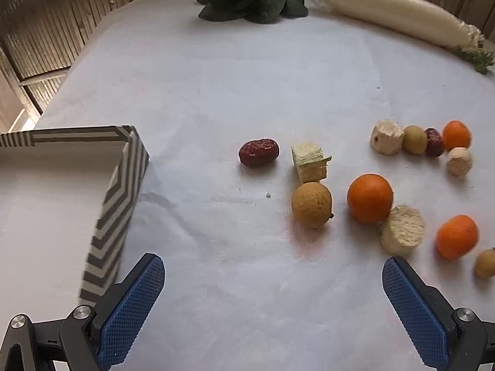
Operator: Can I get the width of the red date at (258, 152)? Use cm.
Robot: 1.9 cm.
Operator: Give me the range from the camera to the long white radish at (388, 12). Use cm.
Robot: 31.2 cm.
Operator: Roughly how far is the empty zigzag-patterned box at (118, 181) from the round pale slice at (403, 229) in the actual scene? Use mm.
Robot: 183 mm.
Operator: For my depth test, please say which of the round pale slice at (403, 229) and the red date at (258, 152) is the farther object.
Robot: The red date.
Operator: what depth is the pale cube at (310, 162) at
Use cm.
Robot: 16.5 cm.
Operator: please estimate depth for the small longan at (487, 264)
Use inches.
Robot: 5.6 in.
